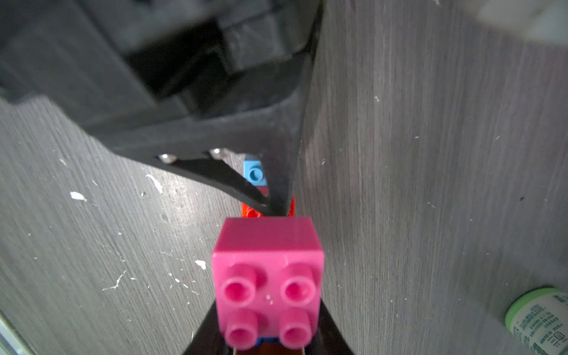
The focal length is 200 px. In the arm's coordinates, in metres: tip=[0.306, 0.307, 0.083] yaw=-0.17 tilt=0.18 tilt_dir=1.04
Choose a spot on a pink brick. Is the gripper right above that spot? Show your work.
Pink brick: at (266, 277)
Where the gripper would land: (272, 218)
Error right in the image ≈ -0.006 m
Error up in the image ≈ 0.034 m, ignoring height (the point only appears below the landing spot because of the viewpoint)
Image right, in the arm's axes = (cos(yaw), sin(yaw)) = (cos(-0.17), sin(-0.17)) = (0.986, -0.169)
Image up, in the arm's axes = (-sin(yaw), cos(yaw)) = (0.169, 0.986)
Move = error right * image right + error up * image up = -0.006 * (0.986, -0.169) + 0.034 * (0.169, 0.986) = (0.000, 0.035) m
New position = tip + move = (0.306, 0.307) + (0.000, 0.035) = (0.306, 0.342) m
Length of the move = sqrt(0.000^2 + 0.035^2) = 0.035 m
Lined up (within 0.02 m)? 0.035 >= 0.02, so no
